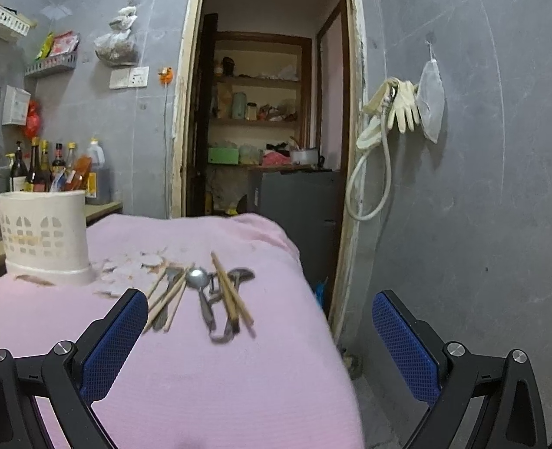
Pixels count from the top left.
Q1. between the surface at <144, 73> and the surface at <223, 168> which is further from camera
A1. The surface at <223, 168>

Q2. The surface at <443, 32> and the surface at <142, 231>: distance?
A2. About 1.04 metres

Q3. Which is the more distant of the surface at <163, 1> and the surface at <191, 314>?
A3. The surface at <163, 1>

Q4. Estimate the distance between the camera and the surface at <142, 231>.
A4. About 0.56 metres

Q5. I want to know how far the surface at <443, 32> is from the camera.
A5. About 0.55 metres

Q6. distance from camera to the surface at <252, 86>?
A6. About 2.16 metres

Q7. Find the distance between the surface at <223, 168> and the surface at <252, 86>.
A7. About 0.79 metres

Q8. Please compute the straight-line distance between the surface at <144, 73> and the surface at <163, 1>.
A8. About 0.37 metres

